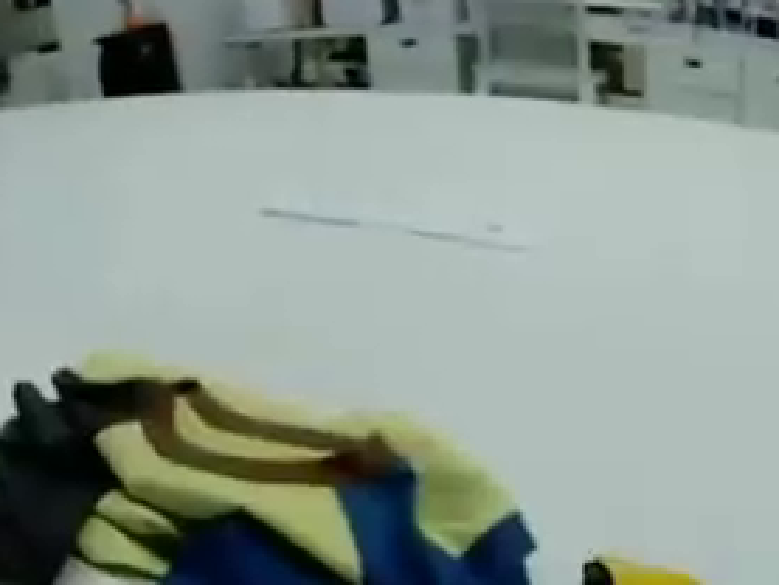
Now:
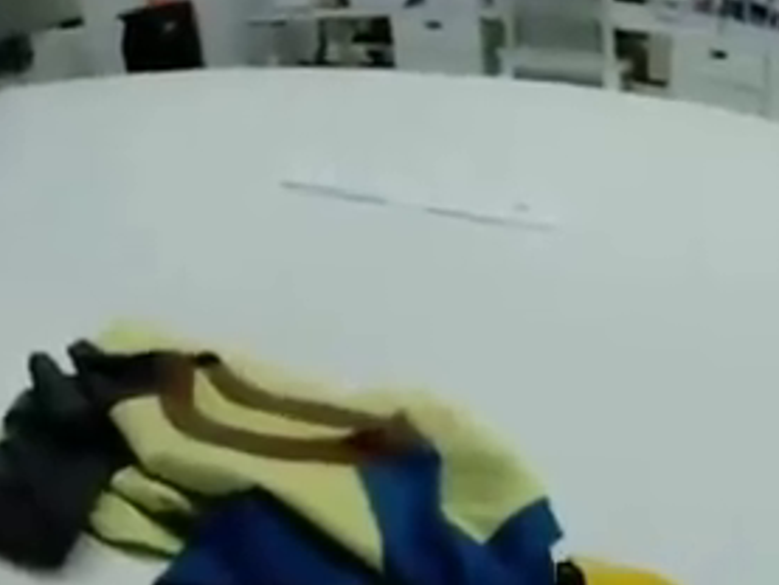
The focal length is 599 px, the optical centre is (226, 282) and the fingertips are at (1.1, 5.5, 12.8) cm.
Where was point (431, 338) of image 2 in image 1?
[407, 359]
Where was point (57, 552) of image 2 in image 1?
[45, 576]
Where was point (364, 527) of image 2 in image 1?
[343, 545]
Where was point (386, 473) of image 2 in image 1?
[364, 493]
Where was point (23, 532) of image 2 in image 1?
[11, 557]
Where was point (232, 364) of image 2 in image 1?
[212, 390]
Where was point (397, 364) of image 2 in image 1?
[375, 385]
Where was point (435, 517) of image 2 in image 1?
[412, 534]
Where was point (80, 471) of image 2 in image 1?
[65, 496]
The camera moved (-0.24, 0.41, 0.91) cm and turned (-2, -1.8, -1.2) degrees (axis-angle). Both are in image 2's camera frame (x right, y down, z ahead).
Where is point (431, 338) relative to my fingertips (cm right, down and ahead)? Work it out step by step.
Same point in image 1: (407, 359)
Lens distortion: small
Without the rotation = (407, 359) rotated by (2, 1.8, 1.2) degrees = (426, 342)
Disparity in x = 426 - 431 = -5 px, too small to triangulate
Depth by eye ≈ 35.5 cm
Right of the camera ≈ 12.7 cm
Down from the camera ≈ 3.5 cm
From the fingertips = (right, down, depth) - fingertips = (12.7, 3.5, 35.5) - (1.1, 5.5, 12.8) = (11.6, -2.0, 22.7) cm
Between the fingers? no
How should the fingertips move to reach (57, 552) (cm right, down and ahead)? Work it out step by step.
Same point in image 1: (45, 576)
Lens distortion: too large to triangulate
Depth by eye ≈ 26.8 cm
Right of the camera ≈ -8.4 cm
Down from the camera ≈ 13.4 cm
From the fingertips = (right, down, depth) - fingertips = (-8.4, 13.4, 26.8) - (1.1, 5.5, 12.8) = (-9.5, 7.9, 14.0) cm
Between the fingers? no
